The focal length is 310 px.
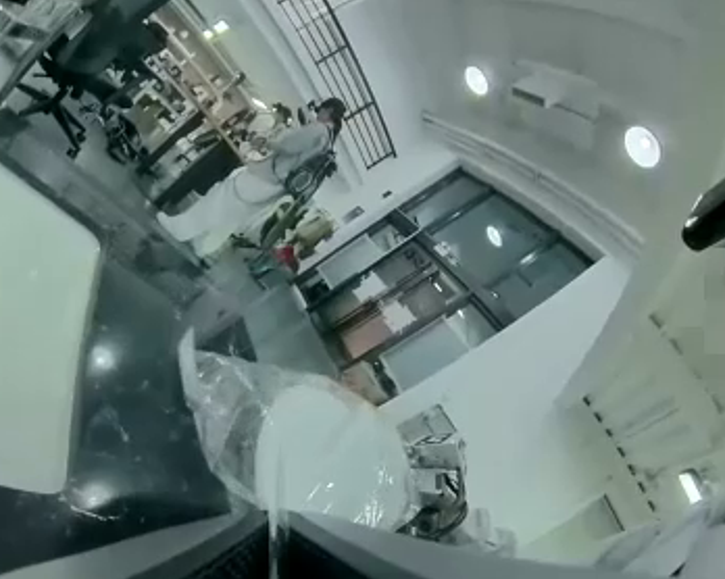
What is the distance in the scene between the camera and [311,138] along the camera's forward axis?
6.727ft

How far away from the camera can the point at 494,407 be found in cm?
376.5

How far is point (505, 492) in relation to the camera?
3194 mm

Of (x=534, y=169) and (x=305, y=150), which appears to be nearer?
(x=305, y=150)

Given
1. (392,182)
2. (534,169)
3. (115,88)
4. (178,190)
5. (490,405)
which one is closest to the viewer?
(115,88)

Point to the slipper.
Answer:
(319,444)

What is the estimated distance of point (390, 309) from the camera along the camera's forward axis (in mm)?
5417

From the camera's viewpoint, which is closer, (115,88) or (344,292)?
(115,88)

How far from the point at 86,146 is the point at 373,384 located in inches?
156.89

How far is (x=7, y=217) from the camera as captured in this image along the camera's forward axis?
0.529ft

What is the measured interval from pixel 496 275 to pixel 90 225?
5.570m

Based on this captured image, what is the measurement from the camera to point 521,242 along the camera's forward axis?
546.2 cm

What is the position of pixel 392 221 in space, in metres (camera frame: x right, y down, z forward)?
(0.620, -1.355, 6.543)

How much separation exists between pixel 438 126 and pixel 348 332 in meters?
4.780

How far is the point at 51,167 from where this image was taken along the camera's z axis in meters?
0.233

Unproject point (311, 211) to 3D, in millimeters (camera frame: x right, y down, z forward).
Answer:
(-1040, -1700, 6767)

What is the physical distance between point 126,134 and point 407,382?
455.2cm

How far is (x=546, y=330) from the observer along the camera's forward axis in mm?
4097
